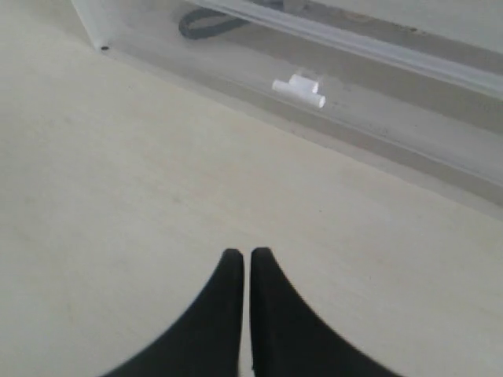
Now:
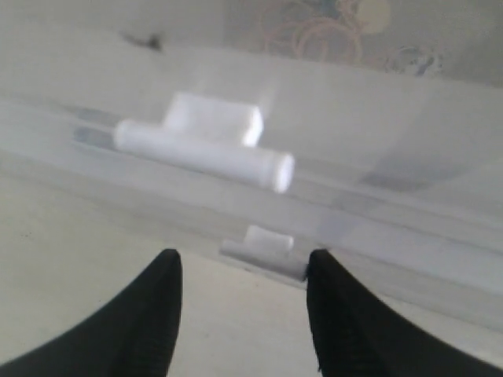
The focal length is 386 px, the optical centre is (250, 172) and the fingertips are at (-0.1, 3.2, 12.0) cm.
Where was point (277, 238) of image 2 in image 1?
[308, 82]
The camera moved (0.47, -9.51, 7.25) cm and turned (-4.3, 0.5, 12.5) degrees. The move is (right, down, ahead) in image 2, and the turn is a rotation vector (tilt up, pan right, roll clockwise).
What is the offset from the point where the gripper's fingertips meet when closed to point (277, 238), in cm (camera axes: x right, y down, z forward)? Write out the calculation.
Match in image 1: (308, 82)
Lens distortion: small
Corrected for the turn = (308, 82) rotated by (4.3, -0.5, -12.5) degrees = (281, 41)
Parallax in y = 41 - 238 = -197 px
Pixels from centre = 41 - 172 = -131 px
Depth = (focal length * move down - pixels from centre * move ahead) / parallax = (386 * (-9.51) - (-131) * 7.25) / (-197) = (-3670.86 - (-949.75)) / (-197) = -2721.11 / (-197) = 13.8 cm
Right of the camera = (x - centre x) * depth / focal length = (277 - 250) * 13.8 / 386 = 1.0 cm
Down from the camera = (y - centre y) * depth / focal length = (238 - 172) * 13.8 / 386 = 2.4 cm
Offset = (right, down, depth) - fingertips = (1.0, 2.4, 13.8) - (-0.1, 3.2, 12.0) = (1.1, -0.8, 1.8) cm
Would the fingertips close on that exact spot? no
